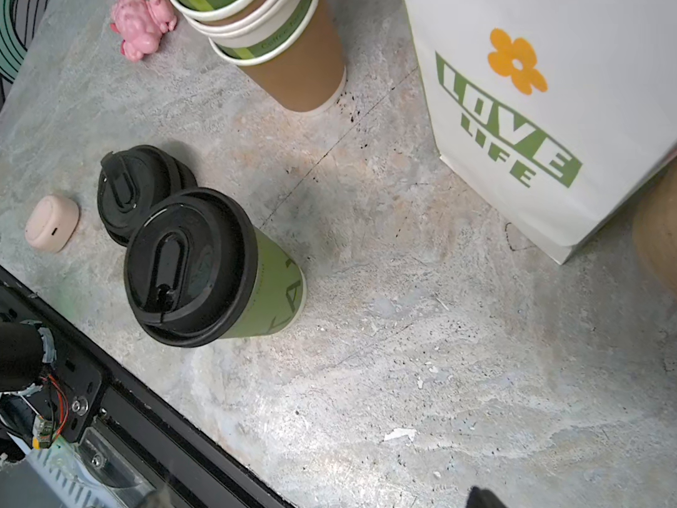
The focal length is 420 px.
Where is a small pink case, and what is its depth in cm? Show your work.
Position in the image: (50, 228)
Endpoints: (38, 250), (65, 197)
Span in the image = sqrt((65 - 38)^2 + (250 - 197)^2) = 59 px
Actual span: about 5.9 cm
Depth = focal length * actual span / span in the image = 420 * 5.9 / 59 = 42.0 cm
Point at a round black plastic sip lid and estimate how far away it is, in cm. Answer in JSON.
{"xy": [192, 251], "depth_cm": 23.2}
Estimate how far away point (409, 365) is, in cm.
29.4
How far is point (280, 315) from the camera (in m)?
0.298
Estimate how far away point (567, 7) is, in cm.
10.4
